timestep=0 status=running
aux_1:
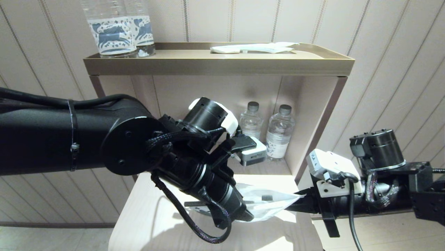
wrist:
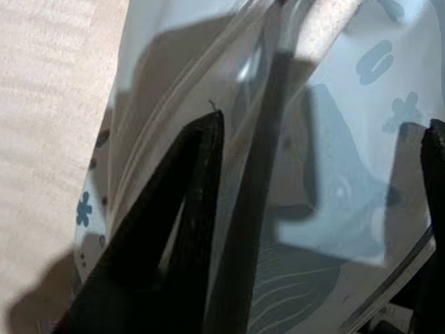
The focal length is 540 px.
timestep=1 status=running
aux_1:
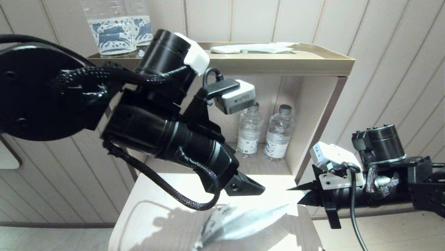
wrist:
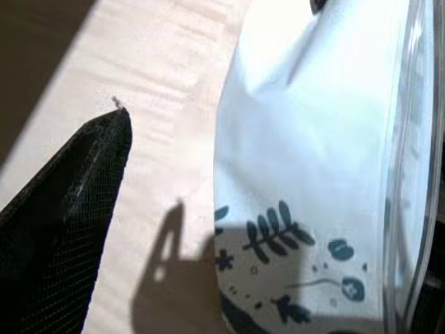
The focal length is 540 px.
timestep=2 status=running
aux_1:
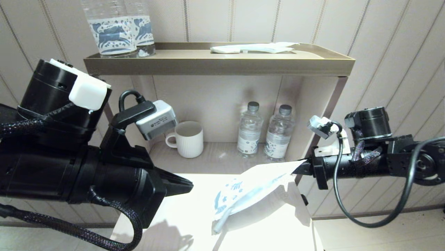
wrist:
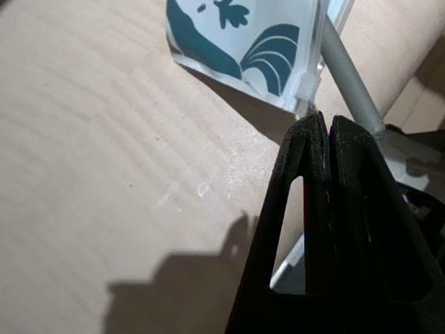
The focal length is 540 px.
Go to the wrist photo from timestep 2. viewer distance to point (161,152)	29.5 cm
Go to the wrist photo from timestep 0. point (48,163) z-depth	21.6 cm
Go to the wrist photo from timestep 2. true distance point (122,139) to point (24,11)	8.9 cm
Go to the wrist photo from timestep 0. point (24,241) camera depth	21.7 cm
